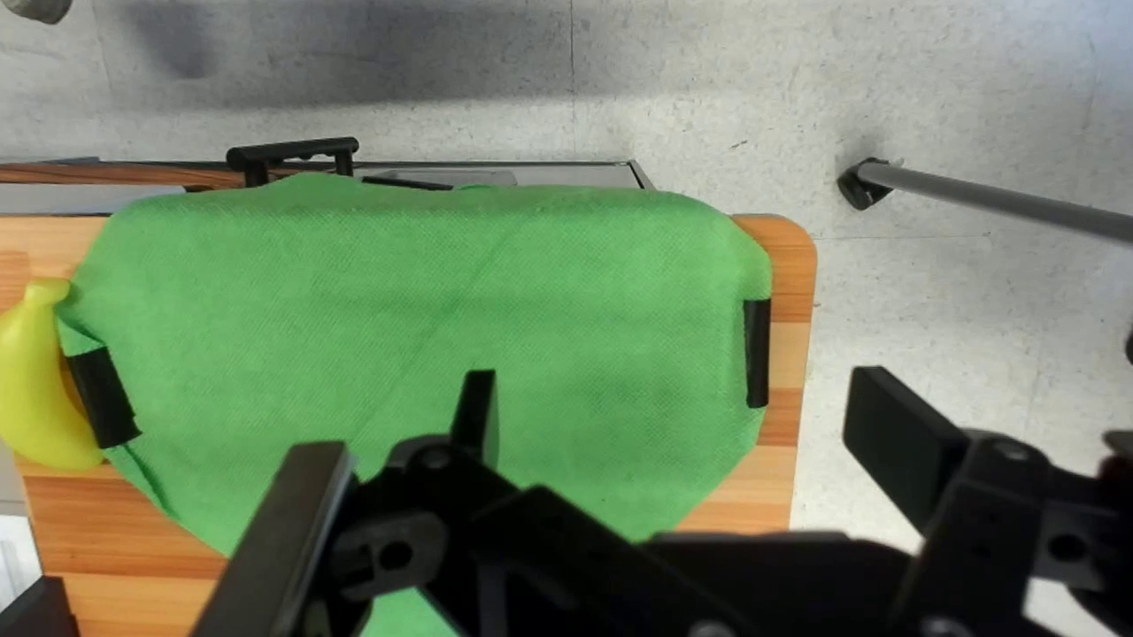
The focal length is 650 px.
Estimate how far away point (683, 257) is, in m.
0.302
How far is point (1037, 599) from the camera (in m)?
1.140
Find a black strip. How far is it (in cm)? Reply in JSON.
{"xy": [756, 354], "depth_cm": 30.8}
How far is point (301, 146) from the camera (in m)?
0.535
